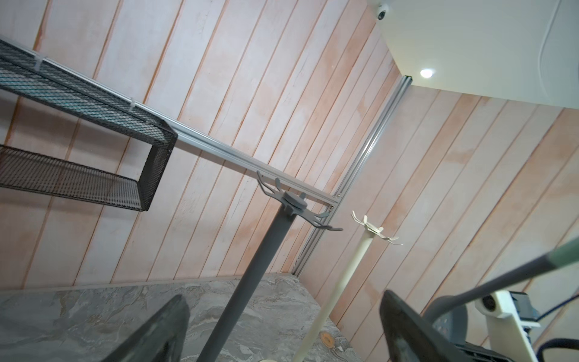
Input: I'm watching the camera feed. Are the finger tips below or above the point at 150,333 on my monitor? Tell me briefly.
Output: In the image, the finger tips are above the point at 150,333.
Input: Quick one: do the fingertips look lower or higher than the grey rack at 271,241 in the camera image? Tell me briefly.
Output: The fingertips are lower in the camera image.
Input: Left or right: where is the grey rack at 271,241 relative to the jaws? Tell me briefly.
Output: My answer: left.
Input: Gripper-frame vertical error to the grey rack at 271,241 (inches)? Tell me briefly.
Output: Go 1.8 inches down.
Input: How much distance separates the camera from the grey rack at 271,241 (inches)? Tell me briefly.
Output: Somewhere near 7.7 inches.
